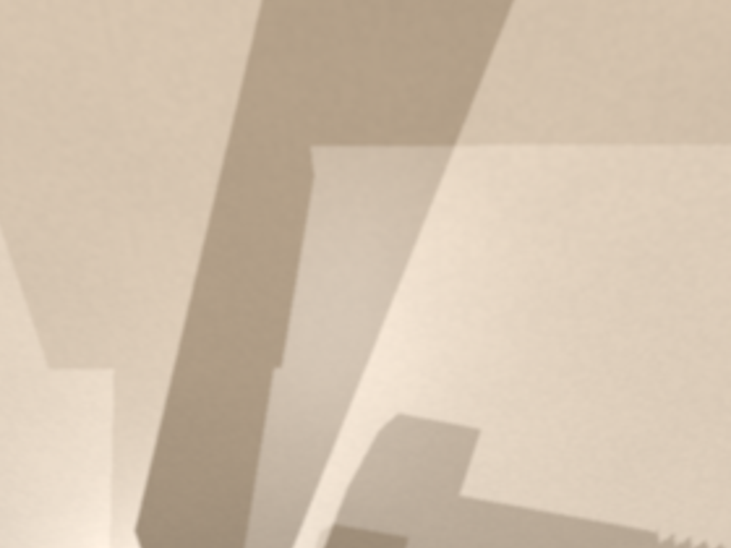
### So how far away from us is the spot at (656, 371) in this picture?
about 8.7 cm

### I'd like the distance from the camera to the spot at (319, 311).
about 8.8 cm

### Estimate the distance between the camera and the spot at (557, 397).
about 9.0 cm

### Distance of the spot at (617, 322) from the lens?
about 8.5 cm

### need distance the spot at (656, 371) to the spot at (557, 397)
about 0.9 cm

